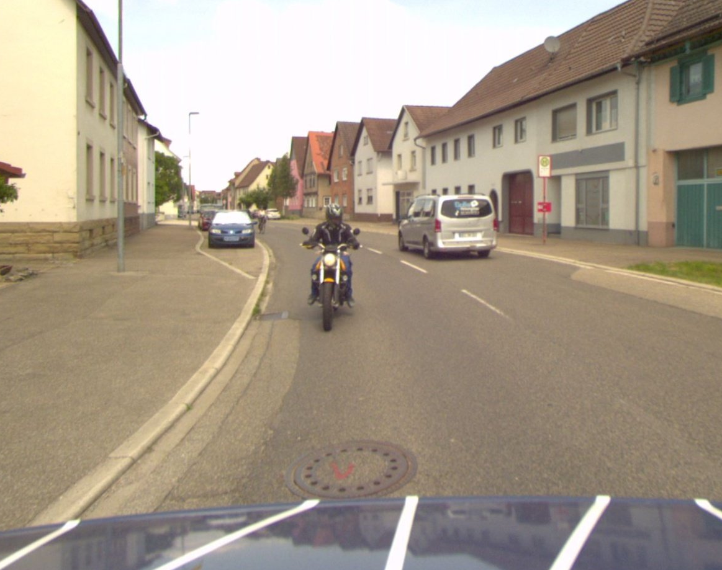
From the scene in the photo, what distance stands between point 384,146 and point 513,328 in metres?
42.0

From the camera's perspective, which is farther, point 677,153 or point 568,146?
point 568,146

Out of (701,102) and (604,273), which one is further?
(701,102)

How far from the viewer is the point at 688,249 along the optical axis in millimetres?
15833

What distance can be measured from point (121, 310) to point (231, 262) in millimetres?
8502

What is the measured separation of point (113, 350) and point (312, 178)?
70453mm

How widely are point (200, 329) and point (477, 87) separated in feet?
98.1

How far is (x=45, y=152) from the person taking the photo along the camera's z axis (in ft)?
51.4

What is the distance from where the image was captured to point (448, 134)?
109ft

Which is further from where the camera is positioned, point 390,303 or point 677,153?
point 677,153

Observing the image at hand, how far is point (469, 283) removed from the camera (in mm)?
11821

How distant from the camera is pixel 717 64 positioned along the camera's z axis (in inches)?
542

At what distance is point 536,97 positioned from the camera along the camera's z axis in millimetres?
21677

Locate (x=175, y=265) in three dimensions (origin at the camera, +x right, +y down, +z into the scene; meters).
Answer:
(-4.98, -0.61, 16.22)

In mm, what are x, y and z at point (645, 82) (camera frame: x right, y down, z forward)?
(9039, -6346, 16381)

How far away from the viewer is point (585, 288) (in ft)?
34.4

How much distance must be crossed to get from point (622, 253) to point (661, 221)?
1.96 m

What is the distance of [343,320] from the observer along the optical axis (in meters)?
8.78

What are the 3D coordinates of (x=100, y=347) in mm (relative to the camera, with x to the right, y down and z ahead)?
(-3051, 699, 7235)

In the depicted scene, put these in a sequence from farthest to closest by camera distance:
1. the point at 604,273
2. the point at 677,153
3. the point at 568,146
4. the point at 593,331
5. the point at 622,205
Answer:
the point at 568,146 > the point at 622,205 > the point at 677,153 > the point at 604,273 > the point at 593,331

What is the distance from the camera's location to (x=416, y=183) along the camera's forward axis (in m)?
39.4

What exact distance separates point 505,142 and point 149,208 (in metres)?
24.5

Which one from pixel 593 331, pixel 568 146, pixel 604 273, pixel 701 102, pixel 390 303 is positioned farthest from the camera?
pixel 568 146
